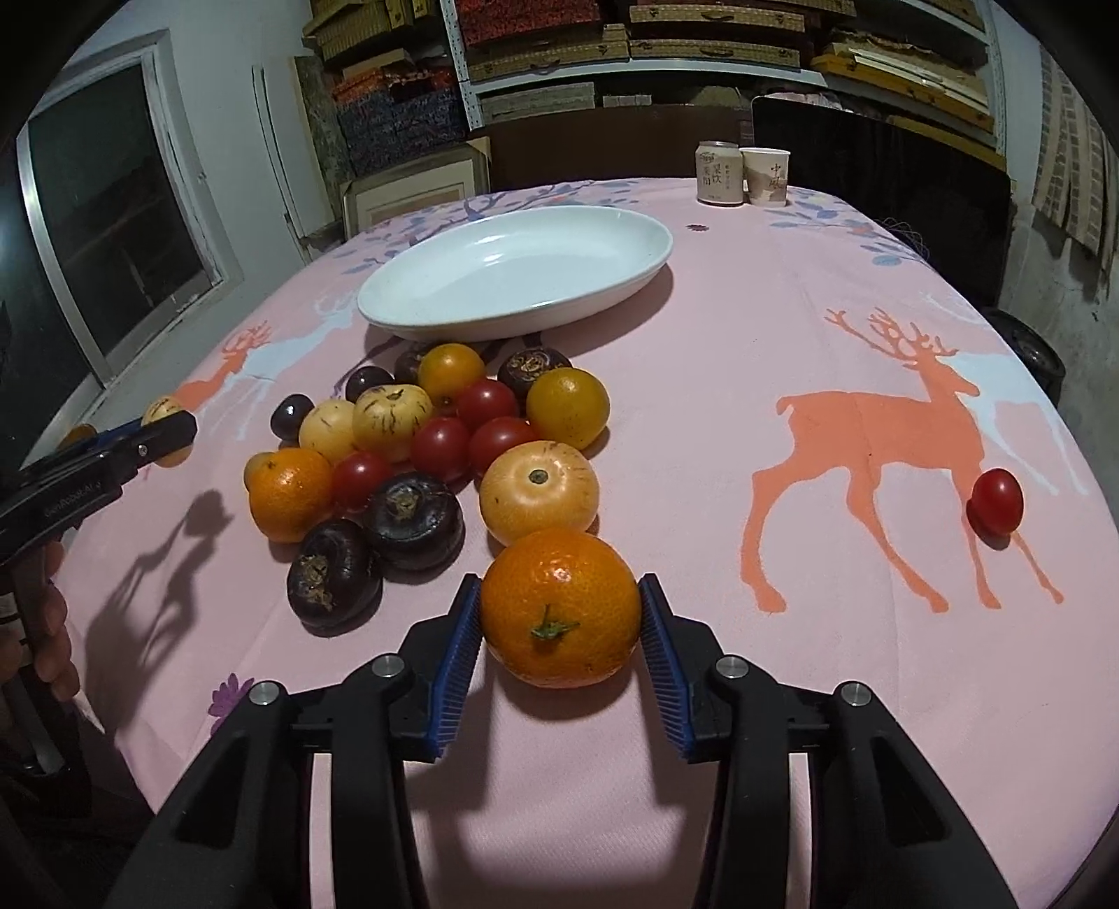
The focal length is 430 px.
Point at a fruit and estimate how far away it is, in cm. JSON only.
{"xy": [561, 604], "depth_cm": 9.9}
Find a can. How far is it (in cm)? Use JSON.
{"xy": [717, 159], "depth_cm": 41.7}
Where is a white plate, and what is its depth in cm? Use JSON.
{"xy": [533, 269], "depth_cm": 34.2}
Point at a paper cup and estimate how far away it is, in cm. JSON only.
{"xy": [767, 165], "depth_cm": 40.7}
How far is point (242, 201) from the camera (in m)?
0.94
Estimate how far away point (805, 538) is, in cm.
14.8
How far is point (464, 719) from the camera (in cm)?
12.3
